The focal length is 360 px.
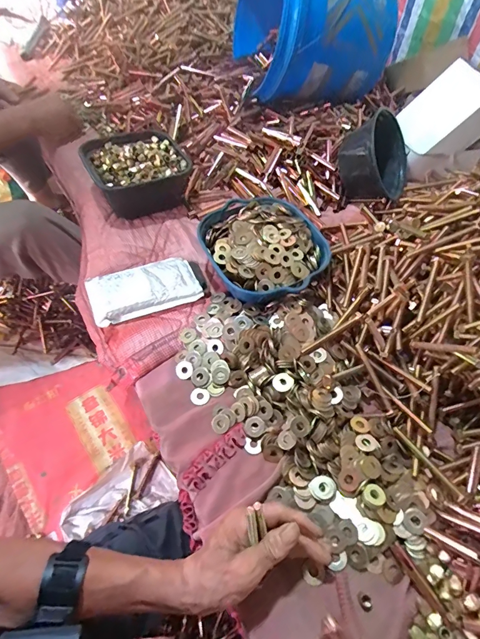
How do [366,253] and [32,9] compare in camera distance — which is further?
[32,9]

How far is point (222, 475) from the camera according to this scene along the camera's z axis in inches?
17.53

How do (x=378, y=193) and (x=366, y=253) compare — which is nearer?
(x=366, y=253)

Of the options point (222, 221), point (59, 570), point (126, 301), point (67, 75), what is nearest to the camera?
point (59, 570)

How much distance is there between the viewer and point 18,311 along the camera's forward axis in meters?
1.029

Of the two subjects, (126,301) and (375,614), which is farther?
(126,301)

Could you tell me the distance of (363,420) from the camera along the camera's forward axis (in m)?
0.472

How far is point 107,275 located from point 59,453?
558 mm

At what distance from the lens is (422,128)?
2.478ft

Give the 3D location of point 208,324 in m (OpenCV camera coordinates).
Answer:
(-0.048, 0.007, 0.548)

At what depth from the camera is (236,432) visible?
0.469 meters

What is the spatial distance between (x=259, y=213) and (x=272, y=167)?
18.7cm

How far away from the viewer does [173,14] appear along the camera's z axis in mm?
1001

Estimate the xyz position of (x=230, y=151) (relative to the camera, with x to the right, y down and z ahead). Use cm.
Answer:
(-1.8, -34.1, 74.0)

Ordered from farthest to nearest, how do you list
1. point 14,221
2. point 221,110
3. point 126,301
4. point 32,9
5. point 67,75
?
1. point 32,9
2. point 67,75
3. point 221,110
4. point 14,221
5. point 126,301

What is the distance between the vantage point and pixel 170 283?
1.869 feet

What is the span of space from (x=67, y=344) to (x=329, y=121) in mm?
878

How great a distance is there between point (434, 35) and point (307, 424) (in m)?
1.048

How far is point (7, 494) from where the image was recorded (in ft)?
2.709

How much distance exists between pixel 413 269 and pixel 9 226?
713mm

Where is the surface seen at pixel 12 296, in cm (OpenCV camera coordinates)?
(-65.5, -6.8, 104.8)

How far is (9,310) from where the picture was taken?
40.45 inches

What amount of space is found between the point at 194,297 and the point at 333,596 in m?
0.410
